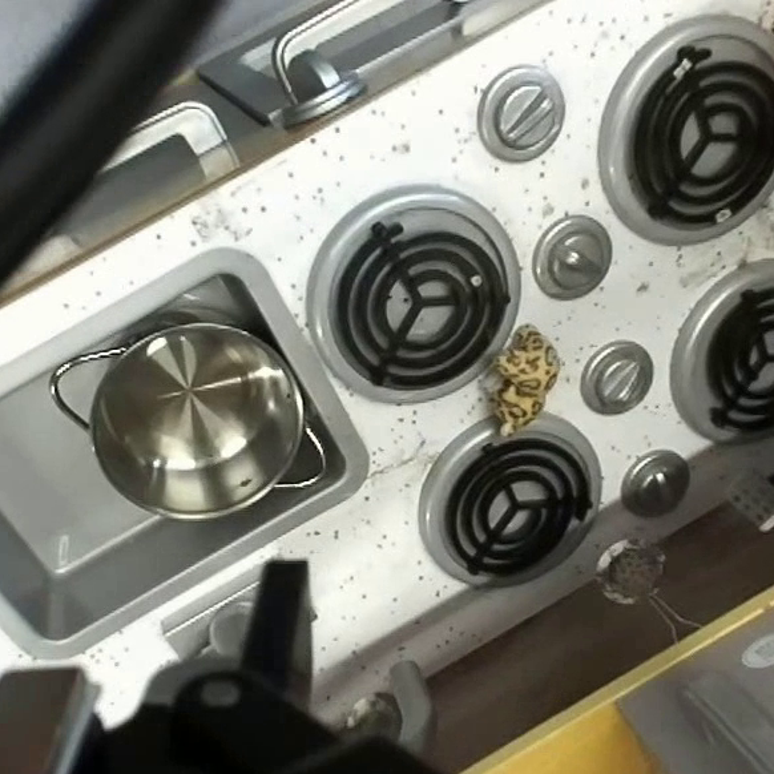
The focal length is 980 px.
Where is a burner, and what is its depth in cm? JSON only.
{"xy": [415, 274], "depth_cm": 58.1}
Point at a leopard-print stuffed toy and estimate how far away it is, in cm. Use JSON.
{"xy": [527, 367], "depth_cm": 62.5}
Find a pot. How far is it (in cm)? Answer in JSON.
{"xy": [196, 427], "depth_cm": 61.2}
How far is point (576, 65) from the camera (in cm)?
56.2
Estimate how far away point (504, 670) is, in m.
0.702
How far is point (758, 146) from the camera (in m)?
0.601
